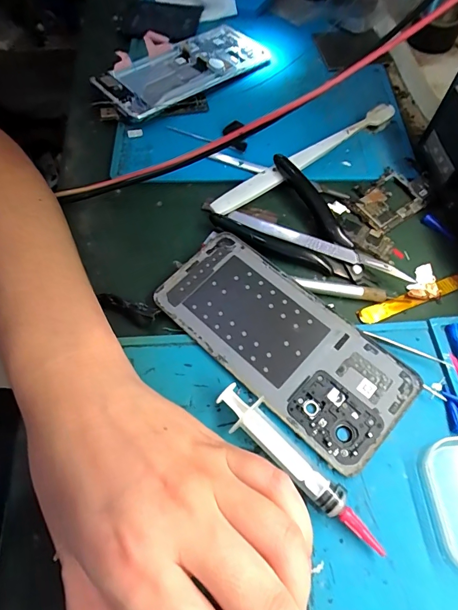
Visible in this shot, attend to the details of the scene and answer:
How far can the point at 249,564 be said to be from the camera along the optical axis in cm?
13.8

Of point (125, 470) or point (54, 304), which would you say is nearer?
point (125, 470)

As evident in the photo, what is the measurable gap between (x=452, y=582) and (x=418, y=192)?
0.245 metres

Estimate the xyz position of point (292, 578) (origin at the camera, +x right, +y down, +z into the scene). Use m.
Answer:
(0.024, 0.103, 0.144)

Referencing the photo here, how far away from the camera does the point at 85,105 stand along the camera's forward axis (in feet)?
1.068

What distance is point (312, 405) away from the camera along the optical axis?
216mm

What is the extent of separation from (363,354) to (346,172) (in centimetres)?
15.6

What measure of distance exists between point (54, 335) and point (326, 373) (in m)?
0.147

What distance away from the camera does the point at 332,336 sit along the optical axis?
229 mm

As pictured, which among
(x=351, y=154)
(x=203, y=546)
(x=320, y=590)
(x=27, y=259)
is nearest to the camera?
(x=203, y=546)

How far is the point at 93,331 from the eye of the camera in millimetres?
194

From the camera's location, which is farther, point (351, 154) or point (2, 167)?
point (351, 154)

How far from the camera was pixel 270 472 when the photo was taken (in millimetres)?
167

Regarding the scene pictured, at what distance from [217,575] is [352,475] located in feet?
0.308

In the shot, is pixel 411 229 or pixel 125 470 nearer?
pixel 125 470

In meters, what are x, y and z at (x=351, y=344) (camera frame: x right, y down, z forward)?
(0.072, 0.023, 0.227)

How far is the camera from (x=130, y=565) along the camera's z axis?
5.16 inches

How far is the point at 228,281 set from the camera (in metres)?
0.248

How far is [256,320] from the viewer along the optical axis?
0.772 ft

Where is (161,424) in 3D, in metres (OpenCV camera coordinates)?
(-0.031, 0.054, 0.173)

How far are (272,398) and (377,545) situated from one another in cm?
8.3

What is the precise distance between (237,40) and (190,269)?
0.253m

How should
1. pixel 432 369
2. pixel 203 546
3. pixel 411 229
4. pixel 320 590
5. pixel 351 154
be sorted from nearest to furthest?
pixel 203 546 < pixel 320 590 < pixel 432 369 < pixel 411 229 < pixel 351 154
